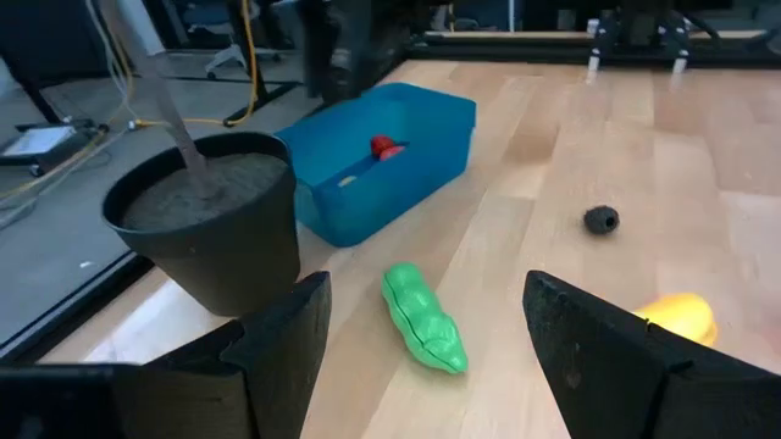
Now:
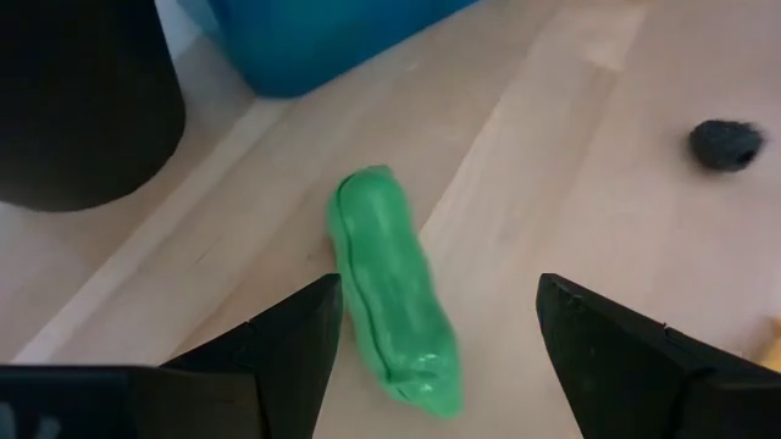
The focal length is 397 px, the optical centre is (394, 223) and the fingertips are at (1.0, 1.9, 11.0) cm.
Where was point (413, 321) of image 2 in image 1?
[431, 319]
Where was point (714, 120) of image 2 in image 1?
[590, 208]
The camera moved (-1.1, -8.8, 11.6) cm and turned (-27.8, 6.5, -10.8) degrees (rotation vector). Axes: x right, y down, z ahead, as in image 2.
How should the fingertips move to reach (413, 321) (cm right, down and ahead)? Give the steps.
Same point in image 1: (431, 319)
Lens distortion: small
Corrected for the turn = (431, 319) rotated by (27.8, -6.5, 10.8) degrees = (385, 124)
Shift in y = 124 - 321 = -197 px
Pixels from centre = 124 - 223 = -99 px
Depth = (focal length · move down - pixels from centre · move ahead) / shift = (397 · (-8.8) - (-99) · 11.6) / (-197) = (-3493.6 - (-1148.4)) / (-197) = -2345.2 / (-197) = 11.9 cm
Right of the camera = (x - centre x) · depth / focal length = (413 - 394) · 11.9 / 397 = 0.6 cm
Down from the camera = (y - centre y) · depth / focal length = (321 - 223) · 11.9 / 397 = 2.9 cm
Offset = (right, down, depth) - fingertips = (0.6, 2.9, 11.9) - (1.0, 1.9, 11.0) = (-0.4, 1.0, 0.9) cm
Would closing now pinch that exact spot? maybe
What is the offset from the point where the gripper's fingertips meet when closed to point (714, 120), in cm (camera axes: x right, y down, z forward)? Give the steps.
Same point in image 1: (590, 208)
Lens distortion: small
Corrected for the turn = (590, 208) rotated by (27.8, -6.5, 10.8) degrees = (575, 41)
Shift in x = 575 - 714 = -139 px
Pixels from centre = 575 - 394 = 181 px
Depth = (focal length · move right - pixels from centre · move ahead) / shift = (397 · (-1.1) - 181 · 11.6) / (-139) = (-436.7 - 2099.6) / (-139) = -2536.3 / (-139) = 18.2 cm
Right of the camera ≈ 14.9 cm
Down from the camera ≈ -4.8 cm
Offset = (right, down, depth) - fingertips = (14.9, -4.8, 18.2) - (1.0, 1.9, 11.0) = (13.9, -6.7, 7.2) cm
Would closing now pinch that exact spot? no
